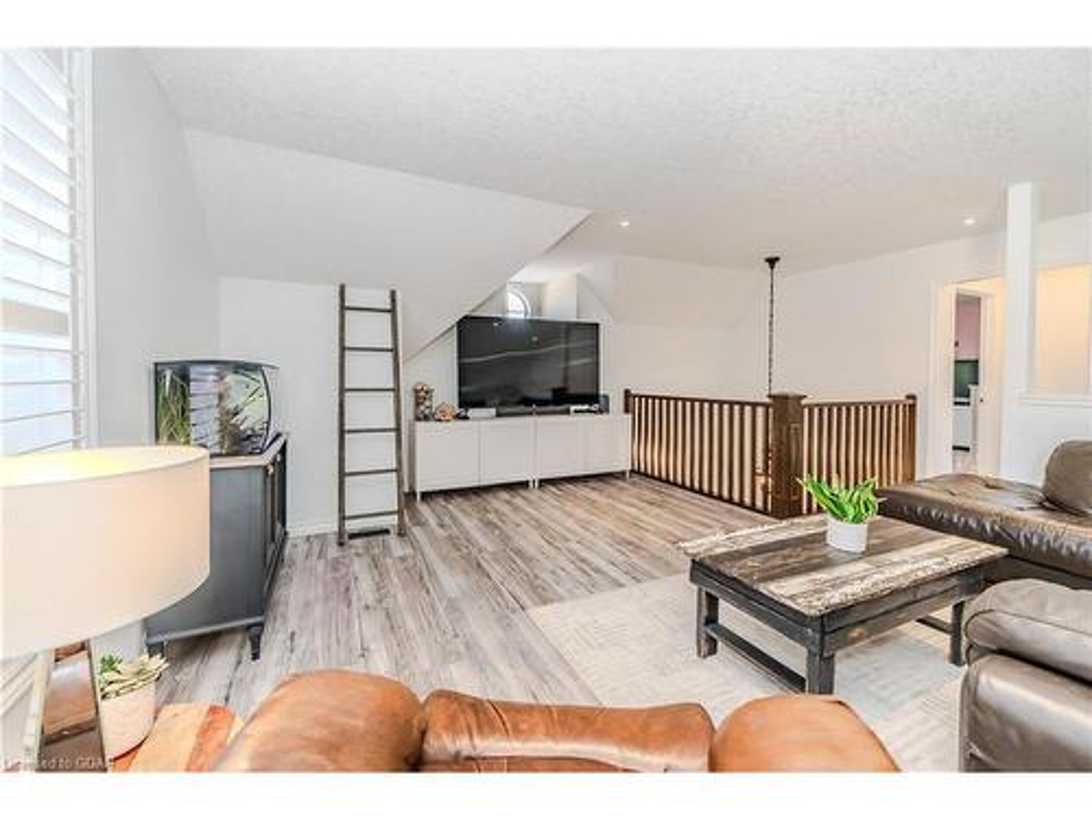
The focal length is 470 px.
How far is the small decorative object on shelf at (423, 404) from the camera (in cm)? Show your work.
Opposite edges: (423, 383), (424, 421)
Actual size ≈ 38.0 cm
Size in the image = √((424 - 423)² + (421 - 383)²) = 38 px
Depth = focal length × actual size / size in the image = 470 × 38.0 / 38 = 470.0 cm
